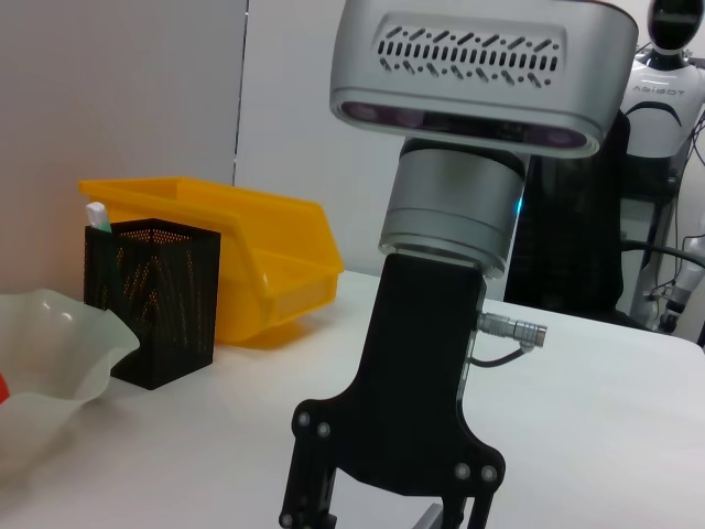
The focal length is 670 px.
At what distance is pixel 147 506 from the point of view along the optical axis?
0.355 m

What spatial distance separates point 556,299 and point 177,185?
4.908ft

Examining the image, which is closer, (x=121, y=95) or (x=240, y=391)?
(x=240, y=391)

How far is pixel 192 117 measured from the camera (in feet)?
2.744

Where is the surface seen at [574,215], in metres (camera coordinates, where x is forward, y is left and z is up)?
(1.940, -0.660, 0.148)

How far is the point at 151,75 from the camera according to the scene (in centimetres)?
75.0

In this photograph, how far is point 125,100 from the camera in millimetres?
720

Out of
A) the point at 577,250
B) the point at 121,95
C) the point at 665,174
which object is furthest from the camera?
the point at 665,174

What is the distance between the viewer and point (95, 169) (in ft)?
2.292

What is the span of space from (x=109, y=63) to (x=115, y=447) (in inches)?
17.10

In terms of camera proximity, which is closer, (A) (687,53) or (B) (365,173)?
(B) (365,173)

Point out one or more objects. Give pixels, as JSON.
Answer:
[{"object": "black mesh holder", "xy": [152, 299]}, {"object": "yellow can", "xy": [259, 259]}]

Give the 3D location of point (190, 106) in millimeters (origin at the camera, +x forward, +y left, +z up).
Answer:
(827, 190, 197)

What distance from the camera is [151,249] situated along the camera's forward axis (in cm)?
46.9

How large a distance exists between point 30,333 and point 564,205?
171.4cm

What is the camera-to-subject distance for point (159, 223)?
553mm

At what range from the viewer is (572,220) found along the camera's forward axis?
6.386 ft

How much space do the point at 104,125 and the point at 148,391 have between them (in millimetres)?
332
